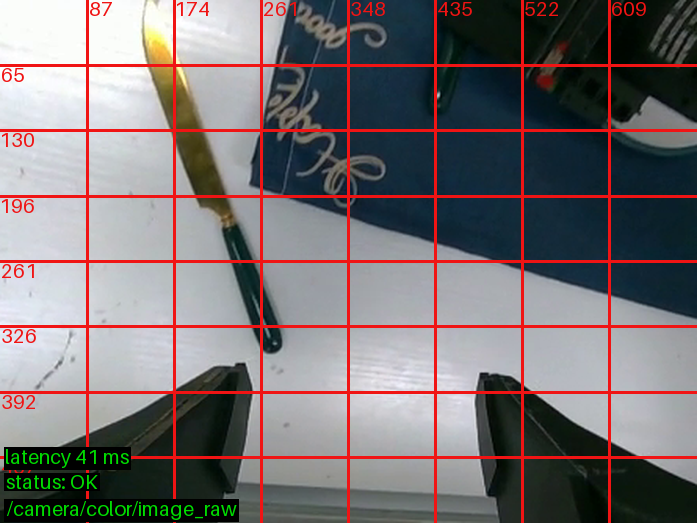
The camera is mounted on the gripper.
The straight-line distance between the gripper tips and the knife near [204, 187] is 223 mm.
